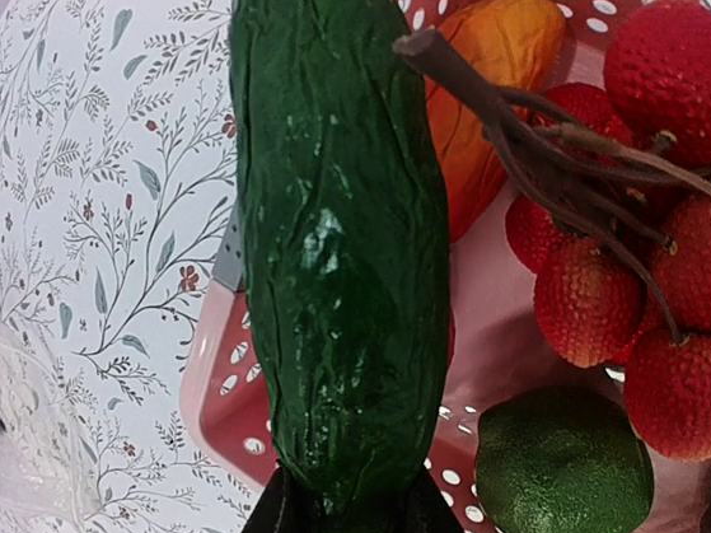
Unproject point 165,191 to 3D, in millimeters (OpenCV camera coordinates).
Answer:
(-111, -44, 235)

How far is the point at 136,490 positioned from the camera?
0.29 m

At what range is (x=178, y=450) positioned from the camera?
262mm

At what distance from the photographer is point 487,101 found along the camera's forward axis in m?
0.06

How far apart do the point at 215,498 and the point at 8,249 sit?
296 millimetres

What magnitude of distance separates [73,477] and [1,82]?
15.81 inches

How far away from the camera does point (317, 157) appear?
63 mm

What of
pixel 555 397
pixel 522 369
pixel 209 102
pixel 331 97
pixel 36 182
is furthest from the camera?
pixel 36 182

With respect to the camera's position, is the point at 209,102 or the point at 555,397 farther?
the point at 209,102

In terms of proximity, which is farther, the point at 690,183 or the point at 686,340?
the point at 686,340

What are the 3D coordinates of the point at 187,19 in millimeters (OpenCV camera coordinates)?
(-99, -147, 216)

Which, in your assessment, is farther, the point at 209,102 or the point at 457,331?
the point at 209,102

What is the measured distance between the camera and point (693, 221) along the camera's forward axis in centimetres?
8.1

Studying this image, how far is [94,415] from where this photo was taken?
29.5 centimetres

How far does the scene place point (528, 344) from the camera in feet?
0.57

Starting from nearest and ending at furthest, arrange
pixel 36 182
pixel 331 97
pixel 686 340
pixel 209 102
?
pixel 331 97, pixel 686 340, pixel 209 102, pixel 36 182

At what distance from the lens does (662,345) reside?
9.2cm

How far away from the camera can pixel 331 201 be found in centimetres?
6.4

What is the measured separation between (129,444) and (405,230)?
0.32 metres

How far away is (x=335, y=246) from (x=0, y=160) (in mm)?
428

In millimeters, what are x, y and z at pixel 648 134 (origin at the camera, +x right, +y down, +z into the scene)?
(62, -28, 74)

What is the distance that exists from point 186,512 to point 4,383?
28.6cm
